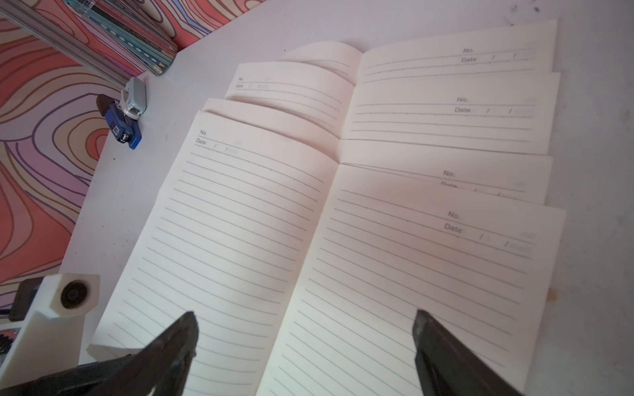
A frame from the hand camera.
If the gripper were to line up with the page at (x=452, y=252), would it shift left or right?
The page at (x=452, y=252)? right.
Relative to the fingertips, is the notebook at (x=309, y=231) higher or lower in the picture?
In the picture, the notebook at (x=309, y=231) appears higher than the fingertips.
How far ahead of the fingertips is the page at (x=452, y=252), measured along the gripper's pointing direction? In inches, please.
The page at (x=452, y=252) is 2.3 in ahead.
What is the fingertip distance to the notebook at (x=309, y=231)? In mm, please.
It's 112 mm.
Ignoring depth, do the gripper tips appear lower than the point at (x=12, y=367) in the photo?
No.
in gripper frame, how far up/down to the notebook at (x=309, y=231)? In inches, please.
Shift 1.2 in down.
